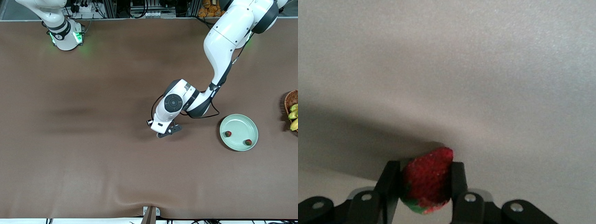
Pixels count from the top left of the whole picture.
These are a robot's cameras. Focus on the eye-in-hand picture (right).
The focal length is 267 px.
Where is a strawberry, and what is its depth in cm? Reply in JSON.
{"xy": [426, 182], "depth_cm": 14.2}
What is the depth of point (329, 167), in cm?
15.8
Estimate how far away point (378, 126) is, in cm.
15.3
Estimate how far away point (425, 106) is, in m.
0.153
